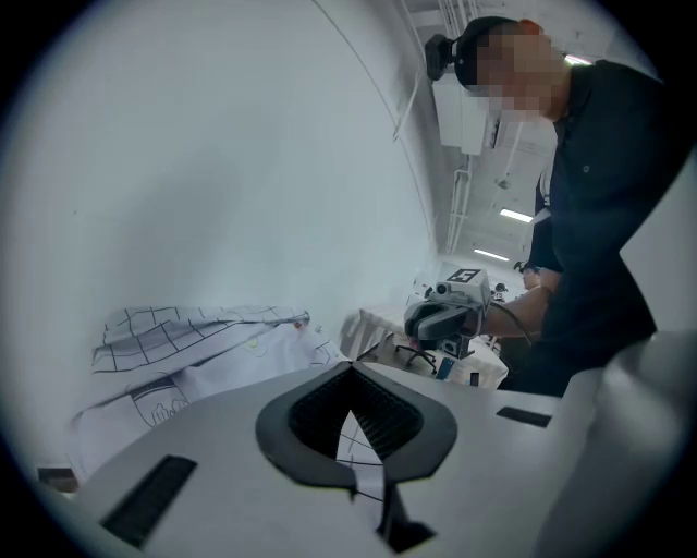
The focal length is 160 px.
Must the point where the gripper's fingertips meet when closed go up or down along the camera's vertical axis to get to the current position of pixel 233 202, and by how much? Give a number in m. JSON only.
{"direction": "up", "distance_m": 0.285}

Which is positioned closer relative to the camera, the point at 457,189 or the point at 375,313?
the point at 375,313

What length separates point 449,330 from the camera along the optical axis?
0.221 m

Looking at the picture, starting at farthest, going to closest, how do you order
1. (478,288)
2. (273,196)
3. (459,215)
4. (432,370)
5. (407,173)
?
(459,215), (432,370), (407,173), (273,196), (478,288)

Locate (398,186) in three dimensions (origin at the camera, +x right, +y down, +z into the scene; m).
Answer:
(0.425, -0.818, 1.283)

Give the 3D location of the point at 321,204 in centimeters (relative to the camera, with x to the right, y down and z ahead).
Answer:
(-12.0, -34.2, 68.8)

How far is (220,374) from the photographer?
243 mm

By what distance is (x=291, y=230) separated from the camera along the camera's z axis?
60.5cm

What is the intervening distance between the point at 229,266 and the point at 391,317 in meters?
1.001

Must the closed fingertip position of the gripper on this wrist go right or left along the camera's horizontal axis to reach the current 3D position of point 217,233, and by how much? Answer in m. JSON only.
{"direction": "left", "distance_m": 0.385}

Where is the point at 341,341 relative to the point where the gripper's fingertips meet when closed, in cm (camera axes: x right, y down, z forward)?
(-6.6, 41.9, 112.6)

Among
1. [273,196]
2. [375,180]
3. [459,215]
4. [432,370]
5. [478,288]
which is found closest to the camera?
[478,288]

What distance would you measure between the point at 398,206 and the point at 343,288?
952mm

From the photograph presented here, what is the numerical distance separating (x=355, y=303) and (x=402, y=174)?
1.210 m

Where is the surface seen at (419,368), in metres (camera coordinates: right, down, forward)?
(0.936, 1.162, 1.927)

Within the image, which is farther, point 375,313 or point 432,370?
point 432,370

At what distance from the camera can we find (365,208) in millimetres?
979

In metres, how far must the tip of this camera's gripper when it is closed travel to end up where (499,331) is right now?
0.351

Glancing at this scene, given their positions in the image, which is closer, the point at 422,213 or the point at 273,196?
the point at 273,196

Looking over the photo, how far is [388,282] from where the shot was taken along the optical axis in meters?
1.794

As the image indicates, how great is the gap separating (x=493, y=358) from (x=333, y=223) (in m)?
1.235

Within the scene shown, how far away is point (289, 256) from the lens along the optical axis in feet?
2.078

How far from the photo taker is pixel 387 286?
178.9 cm

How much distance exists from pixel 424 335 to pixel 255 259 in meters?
0.544

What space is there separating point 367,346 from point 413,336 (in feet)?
5.920

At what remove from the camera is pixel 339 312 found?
3.543ft

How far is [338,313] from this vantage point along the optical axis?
3.529 ft
